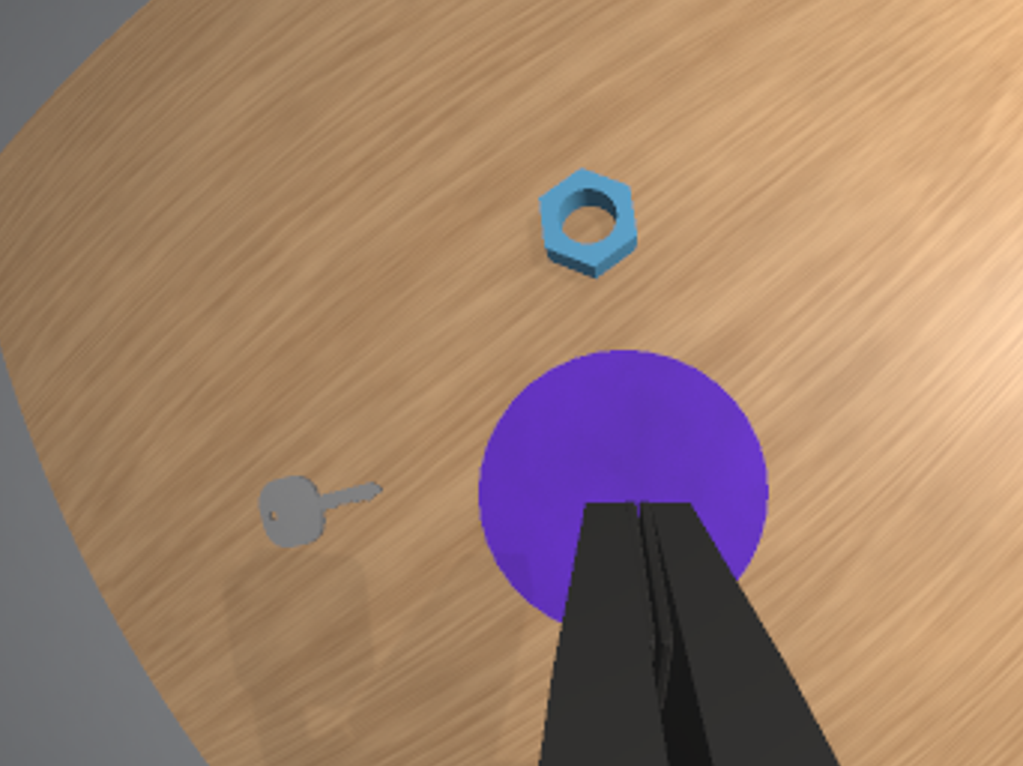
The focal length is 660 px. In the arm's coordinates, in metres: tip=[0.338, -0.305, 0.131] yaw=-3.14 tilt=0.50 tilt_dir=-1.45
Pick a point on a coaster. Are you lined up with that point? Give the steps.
Coaster: pixel (614, 453)
Where the gripper would land: (626, 492)
Offset right in the picture ≈ -0.004 m
Offset up in the picture ≈ 0.014 m
Picture right, in the arm's axes = (cos(yaw), sin(yaw)) = (cos(-3.14), sin(-3.14)) = (-1.000, -0.002)
Picture up, in the arm's axes = (-sin(yaw), cos(yaw)) = (0.002, -1.000)
Move = offset right · picture right + offset up · picture up = -0.004 · (-1.000, -0.002) + 0.014 · (0.002, -1.000) = (0.004, -0.014) m
New position = tip + move = (0.338, -0.305) + (0.004, -0.014) = (0.342, -0.319) m
Distance to move = √(0.004² + (-0.014)²) = 0.015 m
Lined up (within 0.02 m)? 0.015 < 0.02, so yes
